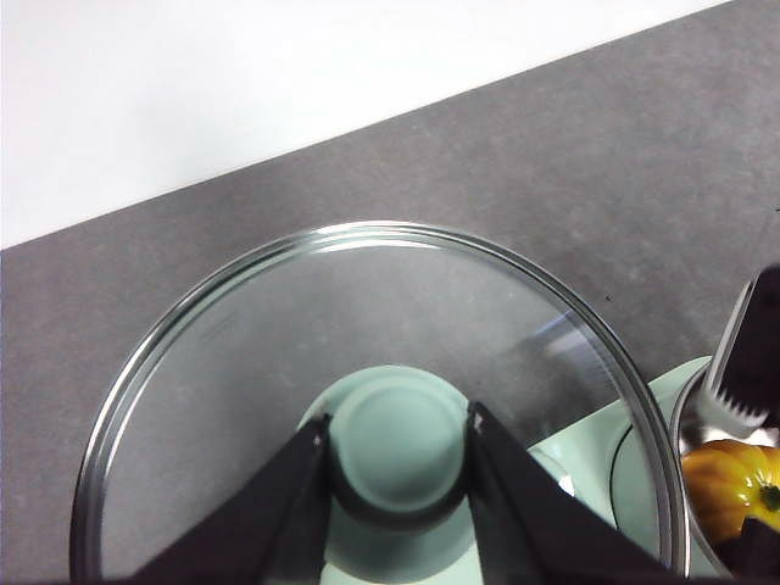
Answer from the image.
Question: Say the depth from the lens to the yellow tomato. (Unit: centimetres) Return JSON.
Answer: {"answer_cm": 31}

